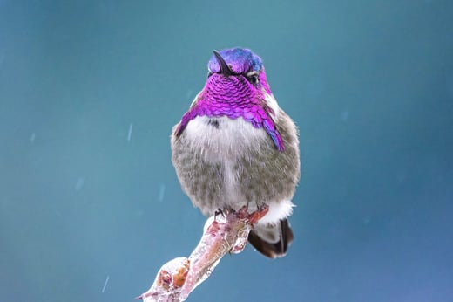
What's the grasp width for the hummingbird at x=240, y=149? I need it in mm. Leave out the unit. 37
Depth reading at the hummingbird at x=240, y=149? I need it in mm. Leave out the unit. 258
